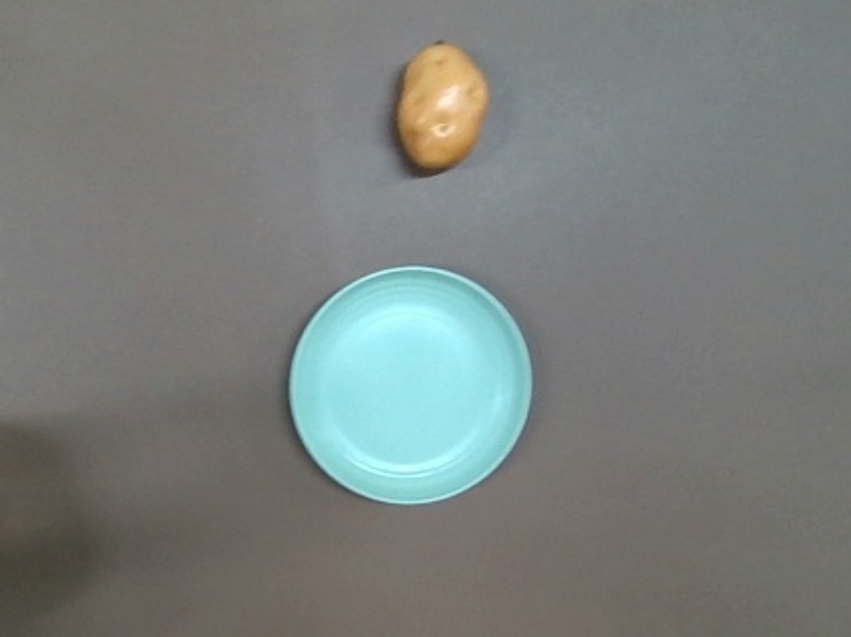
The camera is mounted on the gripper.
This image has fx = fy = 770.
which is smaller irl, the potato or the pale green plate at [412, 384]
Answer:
The potato
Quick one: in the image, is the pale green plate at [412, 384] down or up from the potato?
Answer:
Down
